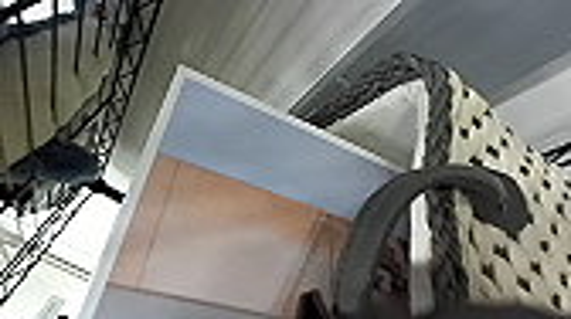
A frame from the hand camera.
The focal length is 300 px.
So how far away from us is the spot at (x=110, y=181) in this picture, in mm? A rough figure will do. Spell it out.
Seven hundred fifty-five millimetres

Is the separation between the spot at (x=79, y=76) and the camera under 520 millimetres? Yes or no?
Yes

Range to the spot at (x=83, y=72), in mm? A rough figure will do. Spell it out.
Two hundred ninety-one millimetres

What's the range from the camera to the spot at (x=86, y=83), in mm? A rough figure will do. Spell it out.
Two hundred ninety-six millimetres

Range to the spot at (x=100, y=35), in mm? A rough figure will do. Spell it out.
Three hundred two millimetres

What is the true 3D distance from the spot at (x=45, y=79) to the spot at (x=110, y=181), in mm? A rough figure will do. Spell it out.
Five hundred forty-six millimetres

What's the distance from my viewpoint to the spot at (x=86, y=120), in mm? A rough figure will do. Spell it out.
Three hundred ninety-four millimetres

